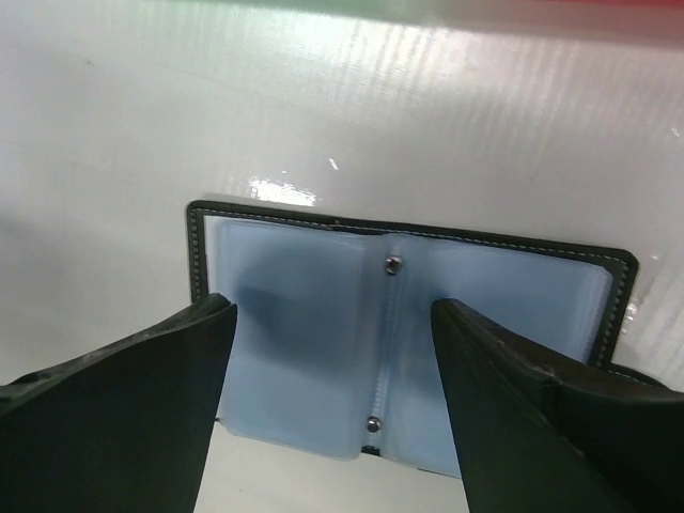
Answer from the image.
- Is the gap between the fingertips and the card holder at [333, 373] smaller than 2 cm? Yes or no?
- no
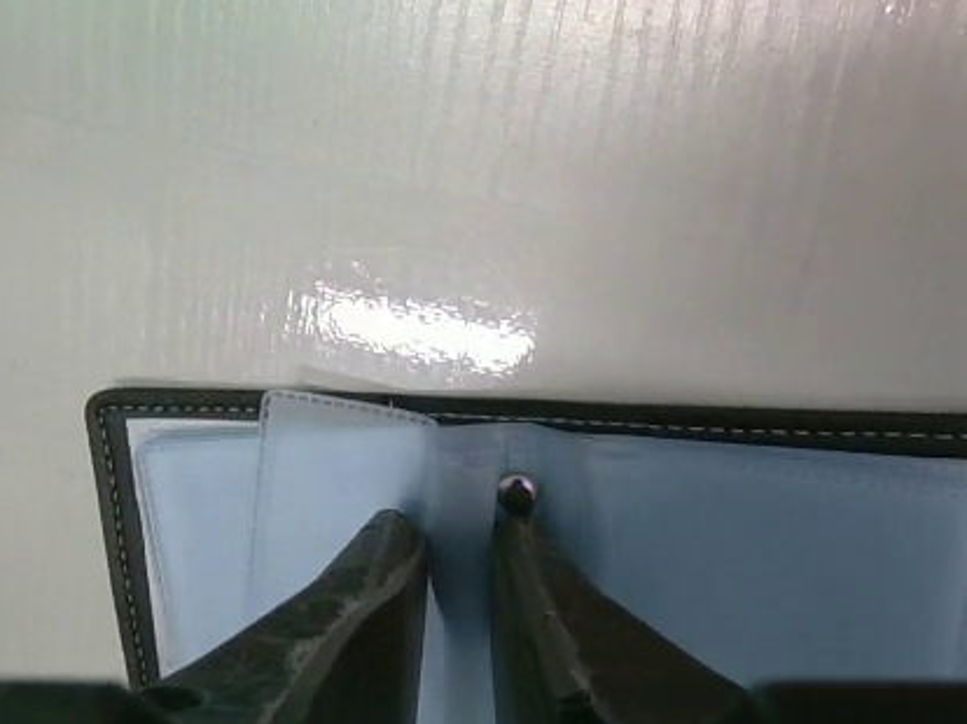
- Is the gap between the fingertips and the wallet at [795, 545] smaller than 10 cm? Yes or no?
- yes
